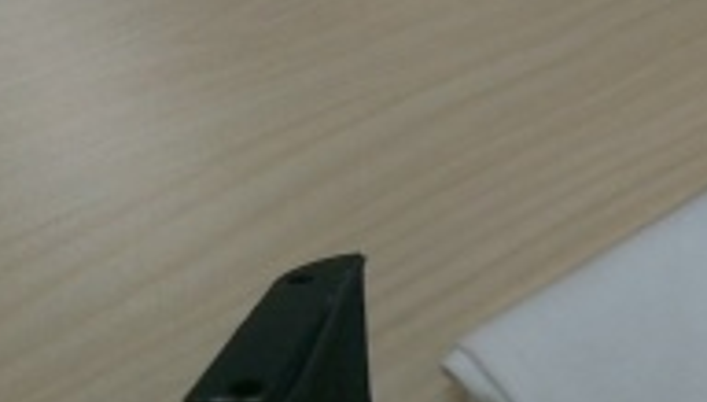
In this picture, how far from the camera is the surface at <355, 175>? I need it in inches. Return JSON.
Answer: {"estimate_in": 8.9}
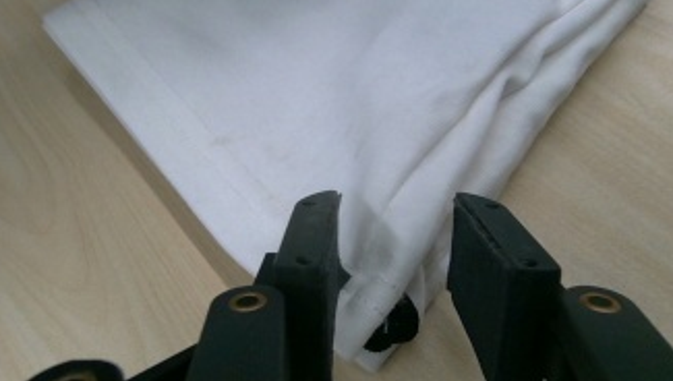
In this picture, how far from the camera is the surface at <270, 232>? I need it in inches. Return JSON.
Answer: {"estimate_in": 5.0}
